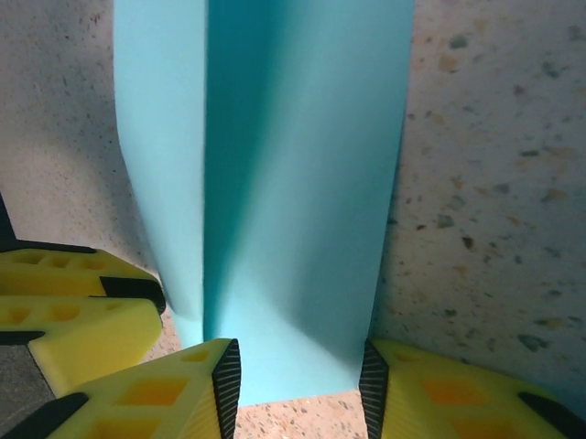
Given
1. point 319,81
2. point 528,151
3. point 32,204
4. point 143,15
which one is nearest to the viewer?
point 528,151

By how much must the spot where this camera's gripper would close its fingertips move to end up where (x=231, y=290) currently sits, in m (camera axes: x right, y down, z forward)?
(-0.024, -0.011, 0.033)

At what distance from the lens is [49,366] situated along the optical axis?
10.0 centimetres

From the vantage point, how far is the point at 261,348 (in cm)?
12.5

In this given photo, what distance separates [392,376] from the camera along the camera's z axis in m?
0.07

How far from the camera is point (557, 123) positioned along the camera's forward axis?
0.05 meters

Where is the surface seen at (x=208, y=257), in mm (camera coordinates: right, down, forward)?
(-31, 13, 131)

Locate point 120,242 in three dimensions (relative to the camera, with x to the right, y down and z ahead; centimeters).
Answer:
(-10.0, 1.1, 20.5)

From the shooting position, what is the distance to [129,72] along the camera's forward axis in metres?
0.14

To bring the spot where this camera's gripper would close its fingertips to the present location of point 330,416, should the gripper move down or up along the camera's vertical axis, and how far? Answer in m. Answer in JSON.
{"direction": "down", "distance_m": 0.027}

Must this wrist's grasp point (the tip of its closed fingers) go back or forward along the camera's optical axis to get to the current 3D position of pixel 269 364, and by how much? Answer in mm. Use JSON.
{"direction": "forward", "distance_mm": 32}

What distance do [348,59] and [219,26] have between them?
1.67 inches

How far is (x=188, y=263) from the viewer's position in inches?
5.70

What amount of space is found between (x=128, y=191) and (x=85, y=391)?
128mm

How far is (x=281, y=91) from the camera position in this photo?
3.35 inches

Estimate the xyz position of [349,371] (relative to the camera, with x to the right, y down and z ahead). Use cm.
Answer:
(1.5, 4.2, 10.0)

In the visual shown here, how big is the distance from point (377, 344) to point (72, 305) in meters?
0.10

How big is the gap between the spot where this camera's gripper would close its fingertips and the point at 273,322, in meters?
0.02

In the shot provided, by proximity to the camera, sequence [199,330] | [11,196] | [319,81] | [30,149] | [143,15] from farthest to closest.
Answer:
[11,196] → [30,149] → [199,330] → [143,15] → [319,81]

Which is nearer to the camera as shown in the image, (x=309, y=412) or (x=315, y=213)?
(x=315, y=213)

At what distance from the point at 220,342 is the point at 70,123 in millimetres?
186

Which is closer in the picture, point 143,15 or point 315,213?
point 315,213

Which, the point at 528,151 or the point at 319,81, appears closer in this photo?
the point at 528,151

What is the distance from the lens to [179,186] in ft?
0.44

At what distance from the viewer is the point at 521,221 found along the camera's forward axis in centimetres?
6.1

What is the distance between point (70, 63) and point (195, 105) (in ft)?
0.38

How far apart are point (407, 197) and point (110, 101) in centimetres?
14.6
